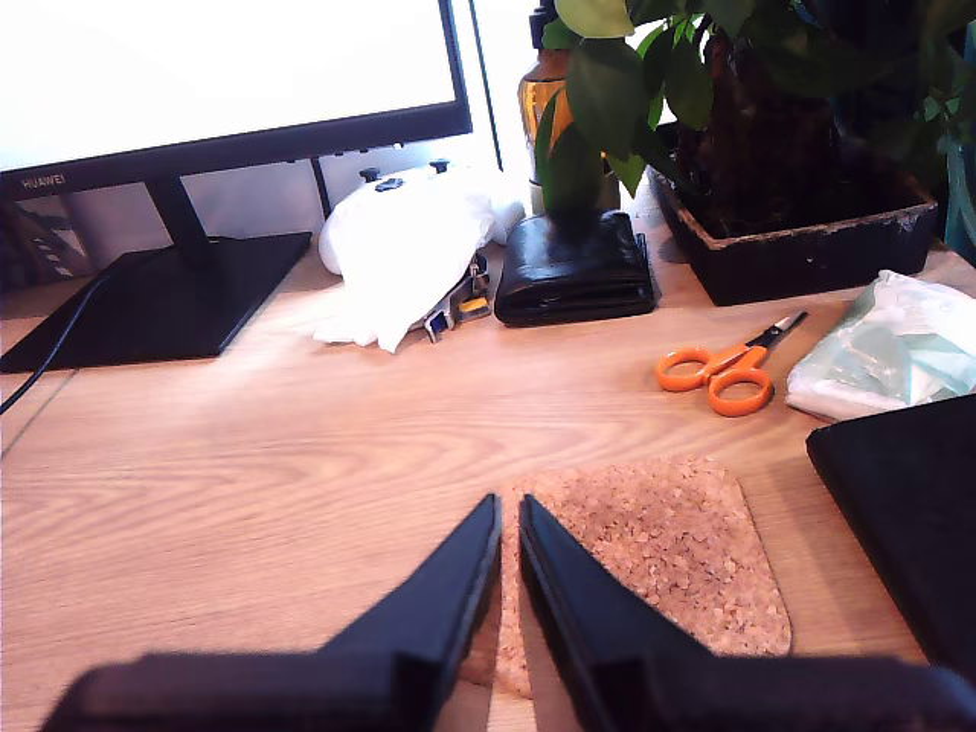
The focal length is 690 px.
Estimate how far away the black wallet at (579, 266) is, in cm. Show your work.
Physical size ≈ 8.9 cm
Edge pixels: (502, 275), (647, 259)
Size in pixels = √((647 − 502)² + (275 − 259)²) = 146 px
Depth = focal length × physical size / size in pixels = 690 × 8.9 / 146 = 42.1 cm
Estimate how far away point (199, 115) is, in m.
0.403
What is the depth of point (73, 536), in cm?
33.4
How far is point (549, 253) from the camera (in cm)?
43.5
